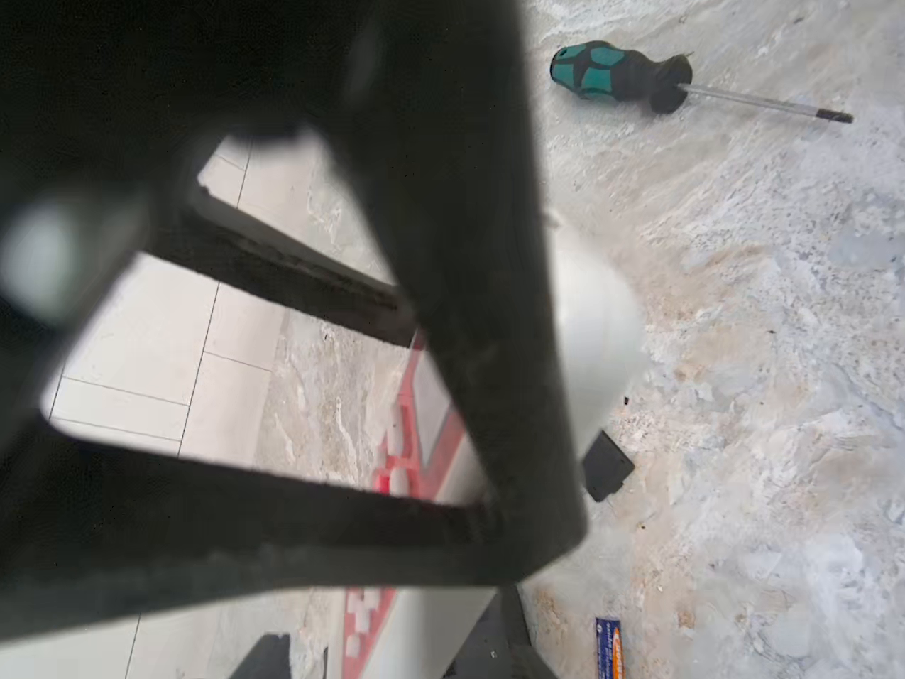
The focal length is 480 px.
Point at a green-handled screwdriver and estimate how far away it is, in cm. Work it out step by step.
Position in the image: (602, 70)
Endpoints: (550, 63), (851, 115)
Apparent span = √((851 - 550)² + (115 - 63)²) = 305 px
Physical span ≈ 15.3 cm
Distance from the camera = focal length × physical span / apparent span = 480 × 15.3 / 305 = 24.1 cm
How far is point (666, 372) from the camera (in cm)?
21.5
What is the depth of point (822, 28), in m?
0.199
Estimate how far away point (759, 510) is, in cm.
17.8
